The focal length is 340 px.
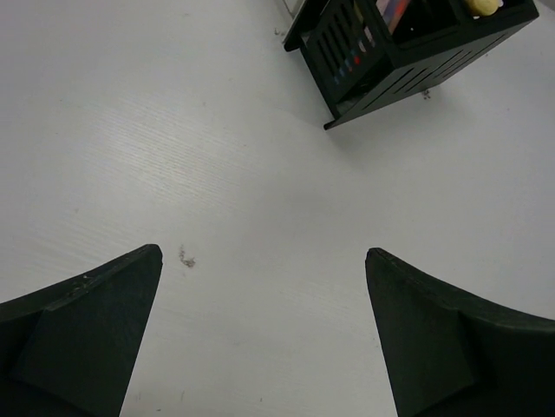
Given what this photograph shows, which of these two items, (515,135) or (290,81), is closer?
(290,81)

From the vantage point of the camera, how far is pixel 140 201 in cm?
31.2

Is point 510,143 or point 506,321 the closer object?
point 506,321

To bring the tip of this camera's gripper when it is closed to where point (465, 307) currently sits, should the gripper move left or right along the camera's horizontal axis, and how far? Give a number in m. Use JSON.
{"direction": "right", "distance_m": 0.051}

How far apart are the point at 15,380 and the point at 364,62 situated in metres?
0.310

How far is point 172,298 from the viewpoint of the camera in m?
0.305

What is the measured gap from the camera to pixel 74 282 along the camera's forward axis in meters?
0.098

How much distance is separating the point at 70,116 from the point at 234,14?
20.5 cm

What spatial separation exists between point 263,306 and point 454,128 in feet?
1.092

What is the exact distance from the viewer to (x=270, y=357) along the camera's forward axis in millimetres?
321

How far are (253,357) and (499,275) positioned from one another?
319mm

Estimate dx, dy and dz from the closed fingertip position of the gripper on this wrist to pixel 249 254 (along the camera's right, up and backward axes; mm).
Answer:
(-19, -22, -183)

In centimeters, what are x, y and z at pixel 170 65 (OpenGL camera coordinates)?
(-10.5, 15.0, -34.2)

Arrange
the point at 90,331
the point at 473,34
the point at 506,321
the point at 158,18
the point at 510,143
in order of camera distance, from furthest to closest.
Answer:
the point at 510,143, the point at 158,18, the point at 473,34, the point at 90,331, the point at 506,321

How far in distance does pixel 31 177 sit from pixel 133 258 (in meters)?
0.234

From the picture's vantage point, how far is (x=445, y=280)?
0.391m

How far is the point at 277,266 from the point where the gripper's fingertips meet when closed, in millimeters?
192

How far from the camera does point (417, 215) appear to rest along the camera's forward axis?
0.396m

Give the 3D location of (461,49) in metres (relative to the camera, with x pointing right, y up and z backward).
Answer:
(0.167, 0.146, -0.298)

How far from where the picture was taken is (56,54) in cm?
31.3

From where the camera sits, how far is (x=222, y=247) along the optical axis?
1.070ft

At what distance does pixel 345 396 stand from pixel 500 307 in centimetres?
30.0

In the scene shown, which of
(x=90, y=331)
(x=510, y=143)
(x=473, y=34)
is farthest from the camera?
(x=510, y=143)

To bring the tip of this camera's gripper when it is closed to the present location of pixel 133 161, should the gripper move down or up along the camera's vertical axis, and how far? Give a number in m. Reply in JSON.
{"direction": "up", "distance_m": 0.066}

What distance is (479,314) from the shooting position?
0.248ft

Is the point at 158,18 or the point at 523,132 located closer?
the point at 158,18

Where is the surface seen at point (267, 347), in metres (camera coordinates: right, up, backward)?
(-0.006, -0.127, -0.322)
